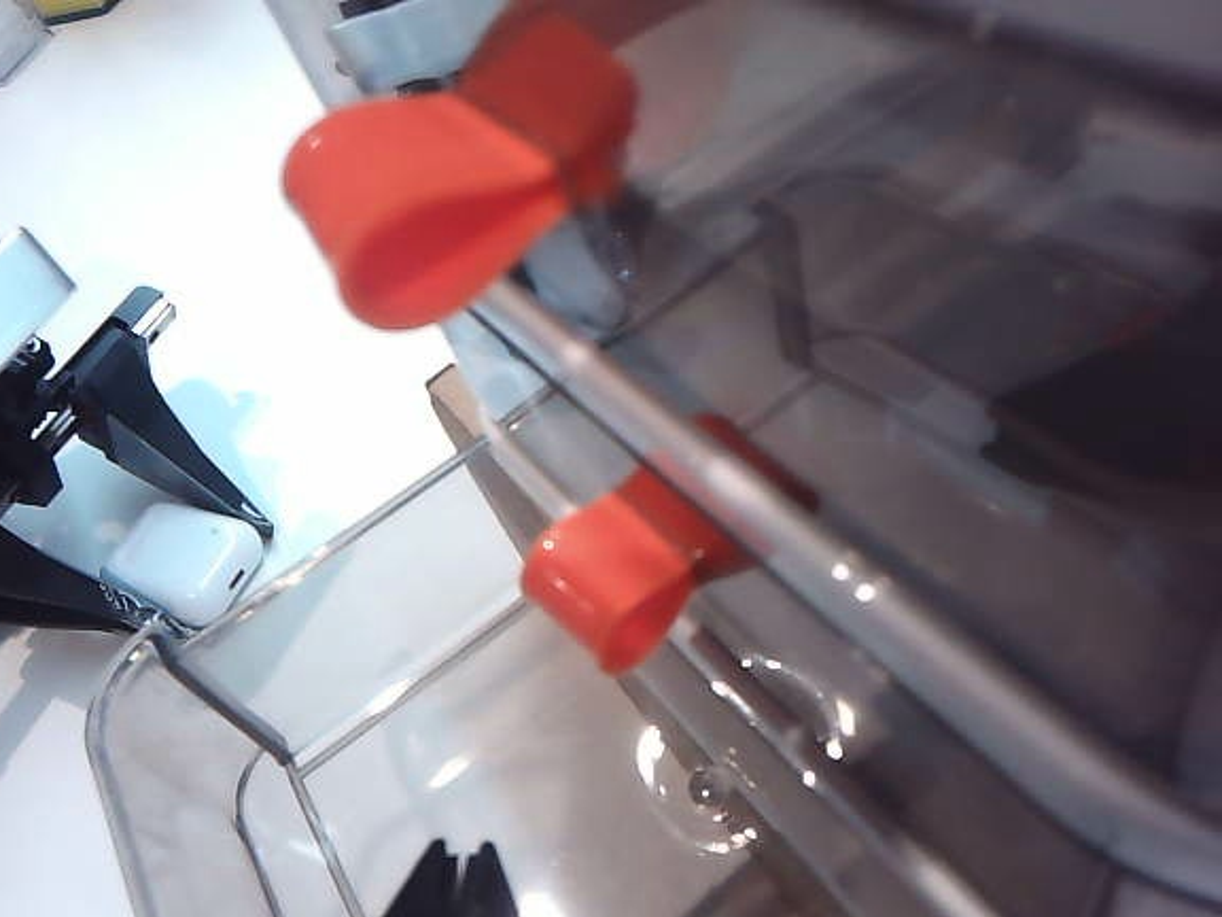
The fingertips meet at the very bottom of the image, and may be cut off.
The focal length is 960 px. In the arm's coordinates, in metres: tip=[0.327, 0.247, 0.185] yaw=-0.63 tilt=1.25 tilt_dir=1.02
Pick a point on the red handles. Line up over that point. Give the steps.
Red handles: at (605, 565)
Where the gripper would land: below the picture
Offset right in the picture ≈ 0.018 m
Offset up in the picture ≈ 0.025 m
Picture right, in the arm's axes = (cos(yaw), sin(yaw)) = (cos(-0.63), sin(-0.63)) = (0.808, -0.589)
Picture up, in the arm's axes = (-sin(yaw), cos(yaw)) = (0.589, 0.808)
Move = offset right × picture right + offset up × picture up = 0.018 × (0.808, -0.589) + 0.025 × (0.589, 0.808) = (0.029, 0.010) m
New position = tip + move = (0.327, 0.247) + (0.029, 0.010) = (0.356, 0.257) m
Distance to move = √(0.029² + 0.010²) = 0.031 m
Lined up already (within 0.02 m)? 0.031 ≥ 0.02, so no
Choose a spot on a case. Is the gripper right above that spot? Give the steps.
Case: at (183, 565)
Where the gripper would land: below the picture
Offset right in the picture ≈ -0.168 m
Offset up in the picture ≈ 0.168 m
Picture right, in the arm's axes = (cos(yaw), sin(yaw)) = (cos(-0.63), sin(-0.63)) = (0.808, -0.589)
Picture up, in the arm's axes = (-sin(yaw), cos(yaw)) = (0.589, 0.808)
Move = offset right × picture right + offset up × picture up = -0.168 × (0.808, -0.589) + 0.168 × (0.589, 0.808) = (-0.037, 0.235) m
New position = tip + move = (0.327, 0.247) + (-0.037, 0.235) = (0.290, 0.482) m
Distance to move = √((-0.037)² + 0.235²) = 0.238 m
Lined up (within 0.02 m)? 0.238 ≥ 0.02, so no
